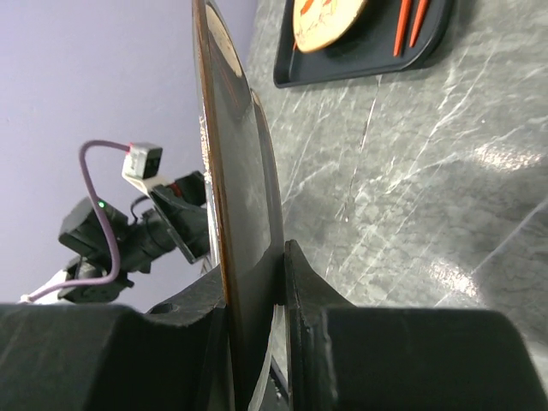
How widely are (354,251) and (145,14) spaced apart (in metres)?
0.684

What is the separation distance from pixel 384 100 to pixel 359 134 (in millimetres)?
47

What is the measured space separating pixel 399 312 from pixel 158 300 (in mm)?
978

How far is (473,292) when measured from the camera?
24.2 centimetres

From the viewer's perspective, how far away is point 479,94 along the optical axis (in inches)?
9.99

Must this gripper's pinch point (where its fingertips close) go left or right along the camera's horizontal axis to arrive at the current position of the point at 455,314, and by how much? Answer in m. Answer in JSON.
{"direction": "right", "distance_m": 0.023}

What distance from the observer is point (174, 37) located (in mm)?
748

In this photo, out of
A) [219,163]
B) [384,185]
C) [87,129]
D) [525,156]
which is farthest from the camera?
[87,129]

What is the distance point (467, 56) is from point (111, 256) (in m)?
0.442

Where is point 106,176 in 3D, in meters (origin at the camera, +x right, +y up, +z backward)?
(-0.401, 0.062, -0.770)

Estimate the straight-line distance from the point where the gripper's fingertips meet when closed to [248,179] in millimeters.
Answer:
53

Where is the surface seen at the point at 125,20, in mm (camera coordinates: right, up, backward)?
(-328, 387, -704)

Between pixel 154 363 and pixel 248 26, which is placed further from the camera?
pixel 248 26

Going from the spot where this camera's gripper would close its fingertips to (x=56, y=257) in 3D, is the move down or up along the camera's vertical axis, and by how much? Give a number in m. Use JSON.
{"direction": "down", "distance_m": 0.106}

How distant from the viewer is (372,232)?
0.344m

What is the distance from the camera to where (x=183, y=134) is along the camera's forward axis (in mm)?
810

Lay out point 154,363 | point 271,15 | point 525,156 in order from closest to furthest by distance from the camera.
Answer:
point 154,363 → point 525,156 → point 271,15

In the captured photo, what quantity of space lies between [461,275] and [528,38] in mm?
172

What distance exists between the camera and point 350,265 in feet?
1.215

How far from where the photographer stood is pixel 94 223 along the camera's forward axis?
0.404m

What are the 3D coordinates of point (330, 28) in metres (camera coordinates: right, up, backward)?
(0.064, 0.227, -0.434)

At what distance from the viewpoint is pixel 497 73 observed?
9.56 inches

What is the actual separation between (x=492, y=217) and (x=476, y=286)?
5.1 cm

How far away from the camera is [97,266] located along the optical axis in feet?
1.455

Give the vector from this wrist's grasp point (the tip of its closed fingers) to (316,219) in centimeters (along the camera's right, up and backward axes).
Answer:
(5.3, -0.2, -29.4)

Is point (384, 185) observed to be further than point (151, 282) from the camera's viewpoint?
No

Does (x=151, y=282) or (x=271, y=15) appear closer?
(x=271, y=15)
